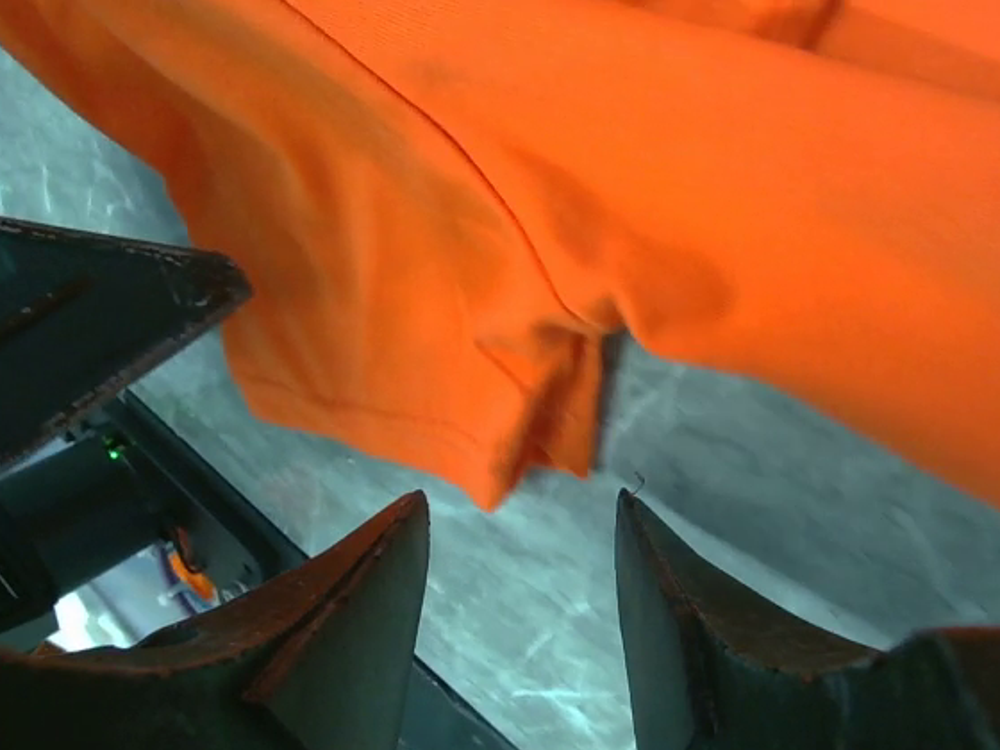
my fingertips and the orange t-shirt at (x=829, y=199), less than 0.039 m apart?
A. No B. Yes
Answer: A. No
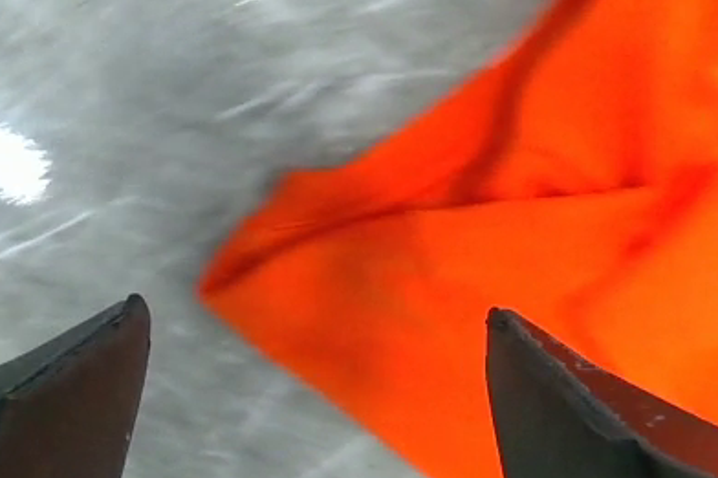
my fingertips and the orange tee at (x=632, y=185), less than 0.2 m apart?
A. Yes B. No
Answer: A. Yes
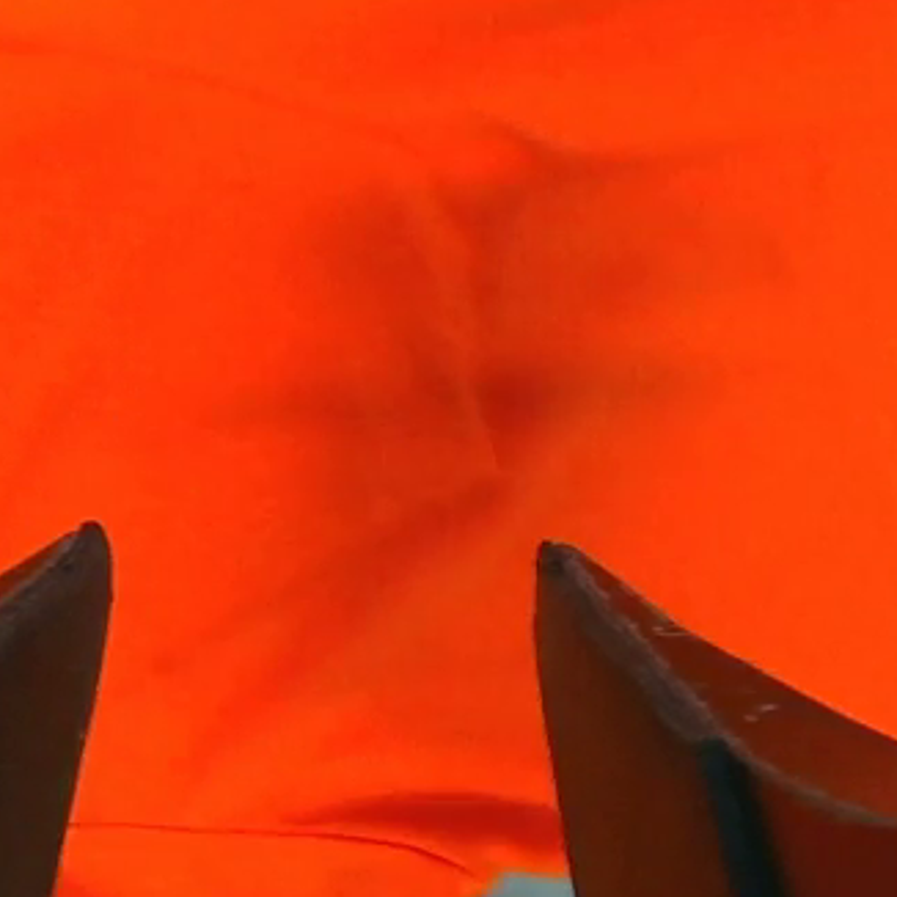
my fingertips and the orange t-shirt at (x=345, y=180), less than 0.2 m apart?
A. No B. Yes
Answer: B. Yes
